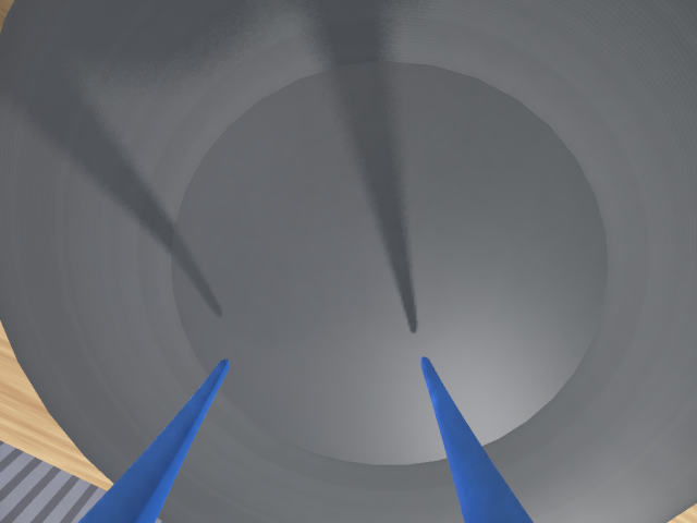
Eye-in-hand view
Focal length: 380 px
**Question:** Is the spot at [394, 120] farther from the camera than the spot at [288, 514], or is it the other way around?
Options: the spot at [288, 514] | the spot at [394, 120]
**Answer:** the spot at [288, 514]

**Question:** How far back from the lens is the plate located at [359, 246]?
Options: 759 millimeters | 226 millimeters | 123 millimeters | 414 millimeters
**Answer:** 123 millimeters

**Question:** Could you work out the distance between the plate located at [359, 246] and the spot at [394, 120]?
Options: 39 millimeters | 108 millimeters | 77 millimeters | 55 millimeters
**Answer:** 39 millimeters

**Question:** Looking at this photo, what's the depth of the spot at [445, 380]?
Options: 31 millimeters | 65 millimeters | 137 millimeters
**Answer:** 137 millimeters

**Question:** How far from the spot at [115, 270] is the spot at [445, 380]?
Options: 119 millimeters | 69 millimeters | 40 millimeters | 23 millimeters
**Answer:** 119 millimeters

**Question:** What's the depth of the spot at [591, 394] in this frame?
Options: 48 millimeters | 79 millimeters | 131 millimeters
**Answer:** 131 millimeters

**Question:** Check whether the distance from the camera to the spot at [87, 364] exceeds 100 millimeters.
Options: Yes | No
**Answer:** Yes

